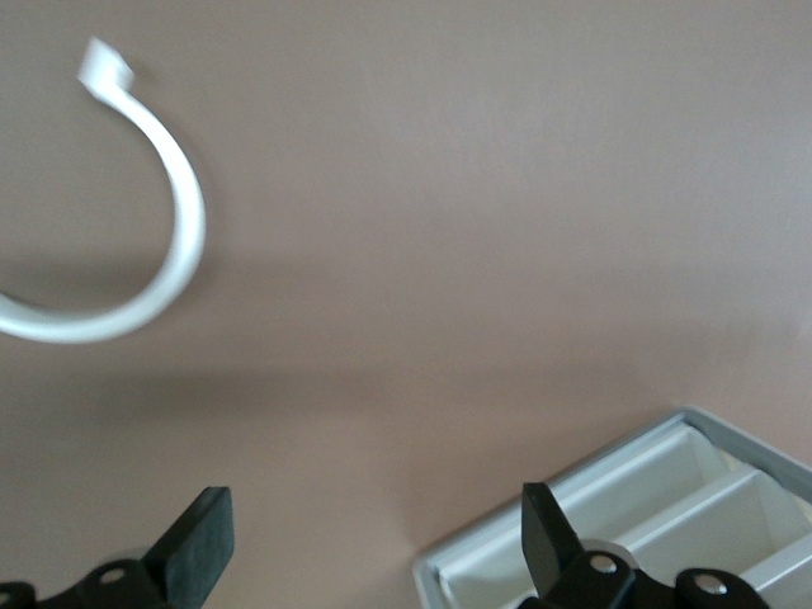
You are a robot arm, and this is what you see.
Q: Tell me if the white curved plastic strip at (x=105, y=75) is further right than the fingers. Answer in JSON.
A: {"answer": false}
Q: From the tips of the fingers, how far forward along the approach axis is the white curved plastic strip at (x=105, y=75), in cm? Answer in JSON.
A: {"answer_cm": 13.3}
